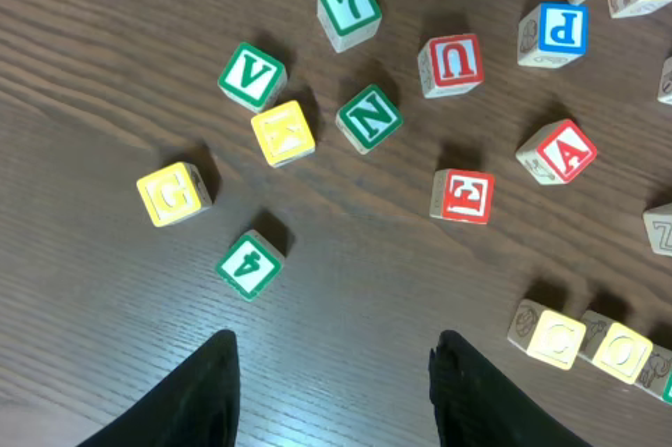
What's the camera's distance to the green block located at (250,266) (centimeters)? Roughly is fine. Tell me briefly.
It's roughly 27 cm from the lens.

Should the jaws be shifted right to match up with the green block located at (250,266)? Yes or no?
no

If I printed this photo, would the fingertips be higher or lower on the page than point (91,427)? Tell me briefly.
The fingertips are higher in the photo.

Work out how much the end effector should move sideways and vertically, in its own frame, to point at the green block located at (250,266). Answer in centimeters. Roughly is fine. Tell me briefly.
Go 5 cm left and 8 cm down.

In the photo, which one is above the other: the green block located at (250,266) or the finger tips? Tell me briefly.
In the photo, the green block located at (250,266) is above the finger tips.

